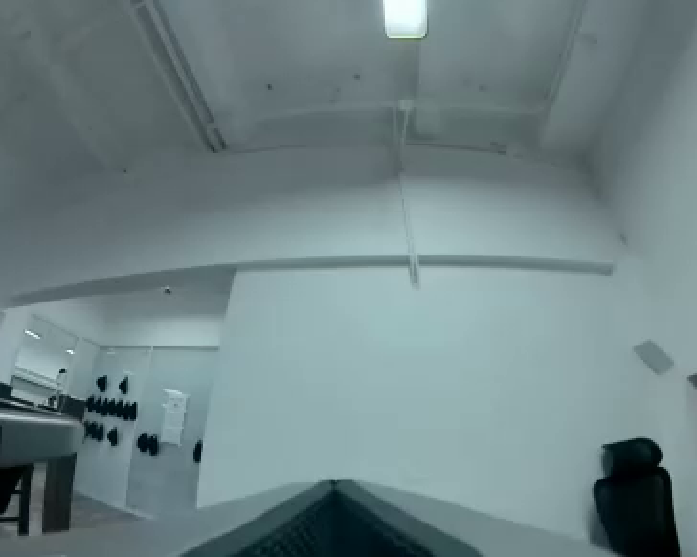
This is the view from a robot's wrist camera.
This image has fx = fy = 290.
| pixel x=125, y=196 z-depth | 2.2 m |
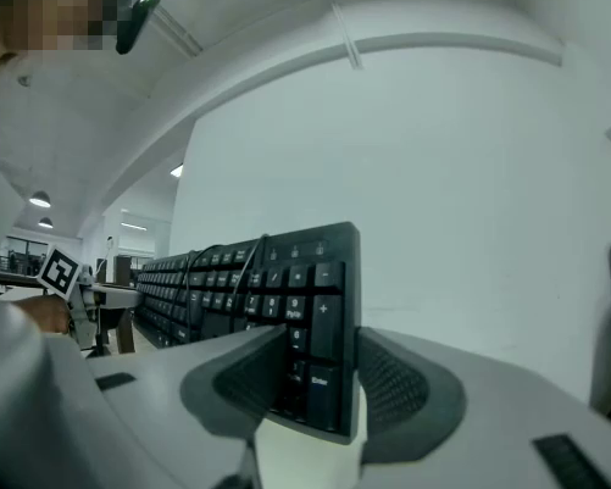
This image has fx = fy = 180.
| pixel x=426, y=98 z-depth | 0.5 m |
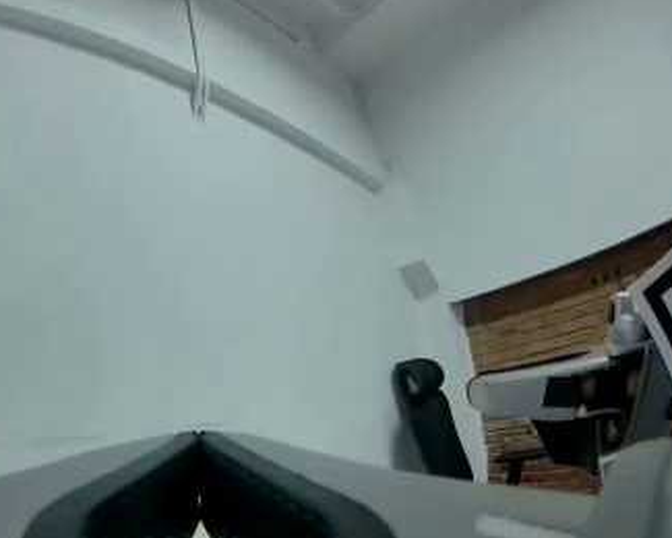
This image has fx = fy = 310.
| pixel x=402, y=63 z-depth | 2.3 m |
